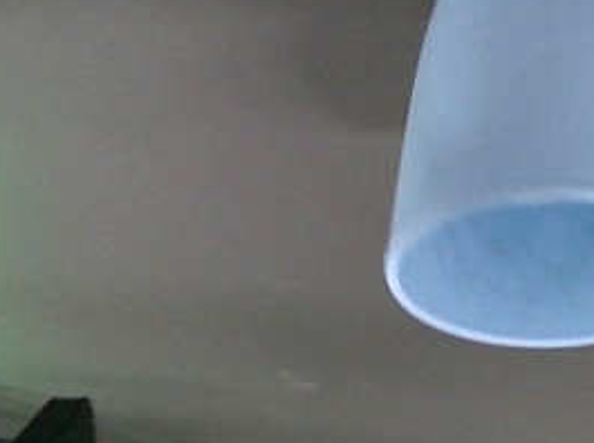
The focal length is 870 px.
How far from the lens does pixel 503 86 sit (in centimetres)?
18.9

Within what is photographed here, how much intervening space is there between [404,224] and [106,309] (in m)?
0.352

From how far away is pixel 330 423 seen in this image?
2.032ft

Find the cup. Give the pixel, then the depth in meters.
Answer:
(552, 142), 0.173 meters

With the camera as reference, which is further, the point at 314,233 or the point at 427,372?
the point at 427,372

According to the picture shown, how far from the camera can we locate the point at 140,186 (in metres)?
0.398

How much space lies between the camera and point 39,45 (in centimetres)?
32.6

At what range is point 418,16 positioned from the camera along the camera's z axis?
0.278m

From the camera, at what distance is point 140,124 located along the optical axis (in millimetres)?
358

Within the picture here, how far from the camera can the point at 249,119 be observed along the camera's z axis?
0.342m

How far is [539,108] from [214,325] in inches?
13.86

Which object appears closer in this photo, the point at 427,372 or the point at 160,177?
the point at 160,177

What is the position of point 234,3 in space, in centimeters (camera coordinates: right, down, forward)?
(-2.1, -7.3, 28.9)

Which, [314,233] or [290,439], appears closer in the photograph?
[314,233]

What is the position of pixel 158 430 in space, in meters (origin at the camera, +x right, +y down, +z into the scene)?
(-0.101, 0.154, 0.688)

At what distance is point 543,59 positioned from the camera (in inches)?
7.50

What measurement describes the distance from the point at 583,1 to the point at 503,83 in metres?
0.039

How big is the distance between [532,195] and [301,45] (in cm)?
15.2
